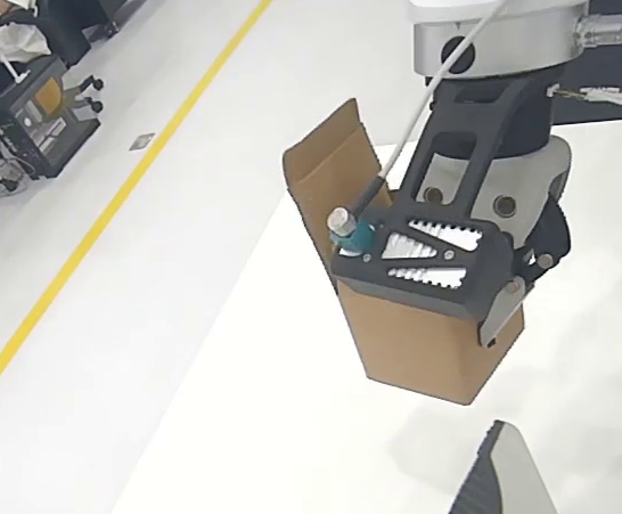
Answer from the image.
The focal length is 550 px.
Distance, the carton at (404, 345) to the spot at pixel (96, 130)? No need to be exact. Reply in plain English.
The distance from the carton at (404, 345) to the spot at pixel (96, 130) is 11 feet.
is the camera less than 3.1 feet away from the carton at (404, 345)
yep
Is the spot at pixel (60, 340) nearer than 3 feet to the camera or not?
nope
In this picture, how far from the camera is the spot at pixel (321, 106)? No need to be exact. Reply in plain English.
Seen from the camera, the spot at pixel (321, 106) lies at a depth of 8 feet.
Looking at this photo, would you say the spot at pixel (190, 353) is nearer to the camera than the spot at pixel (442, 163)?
nope
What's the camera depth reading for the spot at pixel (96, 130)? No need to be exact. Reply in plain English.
The camera is separated from the spot at pixel (96, 130) by 11 feet.
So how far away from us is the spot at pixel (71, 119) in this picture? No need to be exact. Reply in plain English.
The spot at pixel (71, 119) has a depth from the camera of 10 feet.
